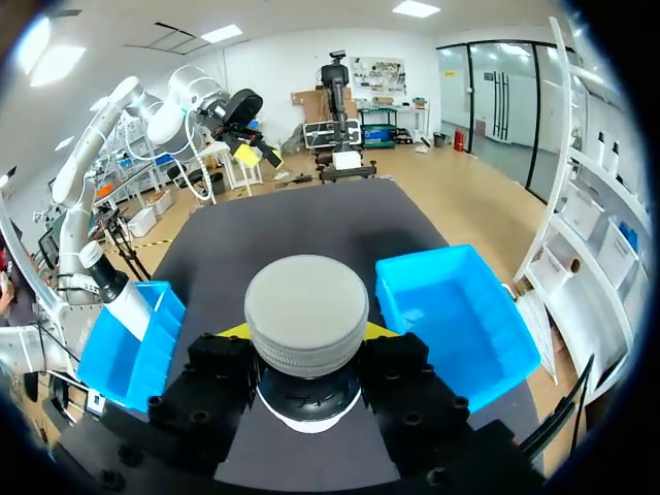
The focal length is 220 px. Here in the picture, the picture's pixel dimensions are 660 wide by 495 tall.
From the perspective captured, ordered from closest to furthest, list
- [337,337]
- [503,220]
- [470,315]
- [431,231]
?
[337,337], [470,315], [431,231], [503,220]

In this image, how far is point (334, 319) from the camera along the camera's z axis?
7.0cm

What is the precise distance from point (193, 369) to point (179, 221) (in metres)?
2.755

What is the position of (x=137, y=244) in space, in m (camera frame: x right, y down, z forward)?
(-2.209, 0.045, 2.002)

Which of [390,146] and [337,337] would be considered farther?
[390,146]

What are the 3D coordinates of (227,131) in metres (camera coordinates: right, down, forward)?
(-0.158, -0.192, 0.323)

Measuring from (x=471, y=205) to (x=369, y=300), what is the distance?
7.120ft

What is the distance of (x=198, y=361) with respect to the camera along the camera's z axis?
67 millimetres

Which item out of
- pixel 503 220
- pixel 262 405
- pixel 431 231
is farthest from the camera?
pixel 503 220

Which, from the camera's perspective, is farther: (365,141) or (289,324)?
(365,141)

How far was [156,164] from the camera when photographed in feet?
10.402

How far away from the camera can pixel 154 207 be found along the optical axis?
2411mm

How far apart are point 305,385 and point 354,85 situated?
14.579 feet

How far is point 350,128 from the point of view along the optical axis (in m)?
3.111

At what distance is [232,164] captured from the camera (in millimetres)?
2858

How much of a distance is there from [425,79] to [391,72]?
78.4 centimetres

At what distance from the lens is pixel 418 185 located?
224.4 centimetres

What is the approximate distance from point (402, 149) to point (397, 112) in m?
0.957

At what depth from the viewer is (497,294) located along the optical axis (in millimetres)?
217

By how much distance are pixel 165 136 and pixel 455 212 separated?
215.6 centimetres

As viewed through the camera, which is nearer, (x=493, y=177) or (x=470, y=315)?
(x=470, y=315)

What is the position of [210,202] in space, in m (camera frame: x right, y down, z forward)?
(-1.363, -0.493, 2.520)

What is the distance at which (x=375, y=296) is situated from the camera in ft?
1.087
